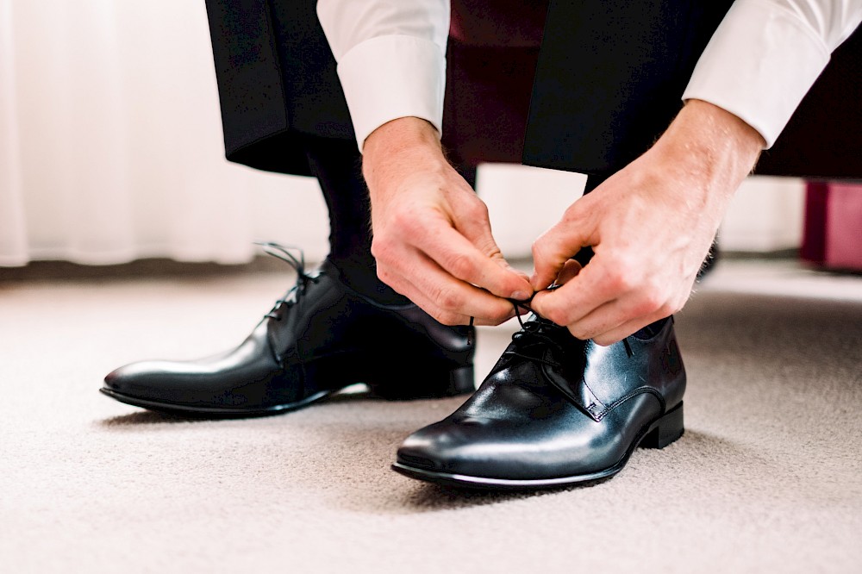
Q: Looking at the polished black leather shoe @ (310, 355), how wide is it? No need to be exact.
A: 12 centimeters
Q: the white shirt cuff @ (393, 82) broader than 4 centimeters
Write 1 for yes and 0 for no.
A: 1
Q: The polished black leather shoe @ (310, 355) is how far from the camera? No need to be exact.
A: 93 centimeters
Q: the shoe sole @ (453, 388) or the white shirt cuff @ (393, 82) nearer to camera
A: the white shirt cuff
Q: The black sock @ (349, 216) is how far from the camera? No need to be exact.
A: 94 centimeters
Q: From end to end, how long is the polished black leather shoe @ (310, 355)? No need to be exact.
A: 30 centimeters
